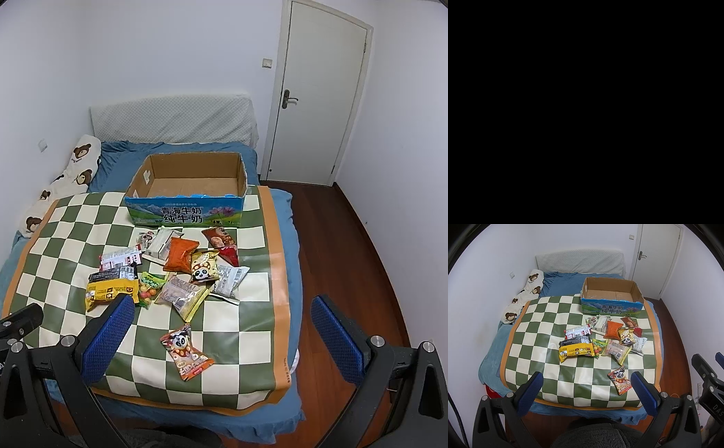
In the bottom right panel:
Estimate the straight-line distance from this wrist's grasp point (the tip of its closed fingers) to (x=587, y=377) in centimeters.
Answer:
31.4

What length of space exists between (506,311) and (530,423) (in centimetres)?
135.2

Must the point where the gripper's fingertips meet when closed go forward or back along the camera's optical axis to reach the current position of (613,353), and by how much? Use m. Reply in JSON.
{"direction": "forward", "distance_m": 0.295}

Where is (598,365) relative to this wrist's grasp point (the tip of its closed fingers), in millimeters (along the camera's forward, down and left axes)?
(315, 69, -48)

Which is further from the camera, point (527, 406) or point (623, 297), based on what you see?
point (623, 297)

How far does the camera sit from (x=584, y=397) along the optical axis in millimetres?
399

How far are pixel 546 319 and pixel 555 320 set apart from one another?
6.0 cm

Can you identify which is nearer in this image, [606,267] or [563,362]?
[563,362]

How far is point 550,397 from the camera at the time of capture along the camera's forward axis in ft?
1.357

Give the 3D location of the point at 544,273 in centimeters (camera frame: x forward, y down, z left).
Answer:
(149.9, -119.3, 75.4)

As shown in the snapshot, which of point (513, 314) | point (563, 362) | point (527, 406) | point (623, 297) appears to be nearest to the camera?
point (527, 406)

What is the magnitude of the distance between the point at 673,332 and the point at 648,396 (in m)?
2.086

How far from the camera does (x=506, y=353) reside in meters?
0.462

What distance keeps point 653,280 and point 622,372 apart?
2116 millimetres

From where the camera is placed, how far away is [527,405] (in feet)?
0.250

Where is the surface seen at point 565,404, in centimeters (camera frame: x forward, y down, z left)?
(42.6, 29.8, 10.3)

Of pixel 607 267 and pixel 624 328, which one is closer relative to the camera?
pixel 624 328

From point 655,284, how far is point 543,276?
2.107 m

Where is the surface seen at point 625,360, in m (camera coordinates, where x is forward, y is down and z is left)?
(0.435, 0.084, -0.169)

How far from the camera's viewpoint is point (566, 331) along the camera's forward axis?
1.727ft

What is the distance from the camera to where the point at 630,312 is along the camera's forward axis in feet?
1.700

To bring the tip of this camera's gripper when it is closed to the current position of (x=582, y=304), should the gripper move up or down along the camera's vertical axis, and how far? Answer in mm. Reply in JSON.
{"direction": "up", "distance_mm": 219}

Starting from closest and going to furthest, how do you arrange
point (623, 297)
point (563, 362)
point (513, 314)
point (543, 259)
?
1. point (563, 362)
2. point (623, 297)
3. point (513, 314)
4. point (543, 259)

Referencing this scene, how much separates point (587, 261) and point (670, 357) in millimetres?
2027

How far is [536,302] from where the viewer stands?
0.638 metres

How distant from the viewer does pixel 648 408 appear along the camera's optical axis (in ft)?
0.237

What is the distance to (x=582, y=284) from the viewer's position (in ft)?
4.412
